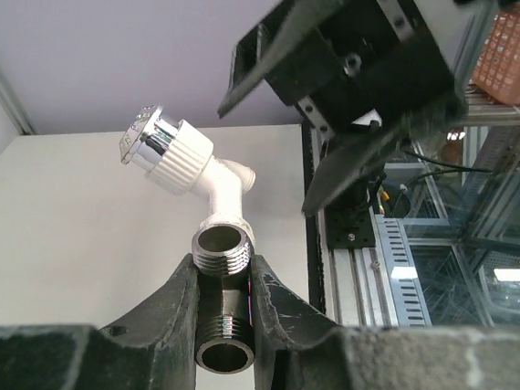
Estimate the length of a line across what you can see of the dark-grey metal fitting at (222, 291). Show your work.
True size ≈ 5.6 cm
Edge pixels: (221, 224), (225, 372)
Apparent size = sqrt((225 - 221)^2 + (372 - 224)^2) = 148 px
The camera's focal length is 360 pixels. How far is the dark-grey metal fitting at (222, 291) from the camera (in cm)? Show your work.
Distance = focal length * true size / apparent size = 360 * 5.6 / 148 = 13.6 cm
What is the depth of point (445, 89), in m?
0.22
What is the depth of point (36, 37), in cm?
76.5
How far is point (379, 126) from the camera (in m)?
0.25
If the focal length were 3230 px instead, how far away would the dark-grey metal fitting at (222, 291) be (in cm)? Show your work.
Distance = focal length * true size / apparent size = 3230 * 5.6 / 148 = 122.2 cm
